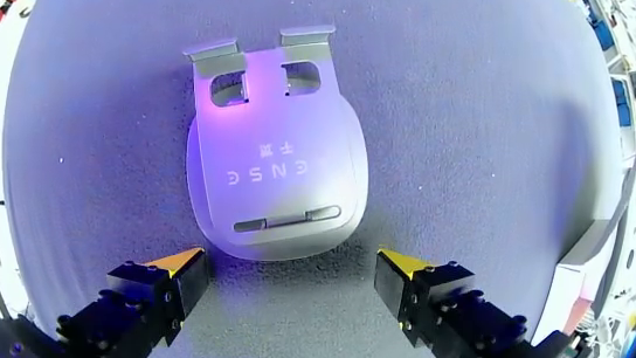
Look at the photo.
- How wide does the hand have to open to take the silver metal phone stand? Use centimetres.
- 8.3 centimeters
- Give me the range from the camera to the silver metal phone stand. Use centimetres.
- 9.2 centimeters
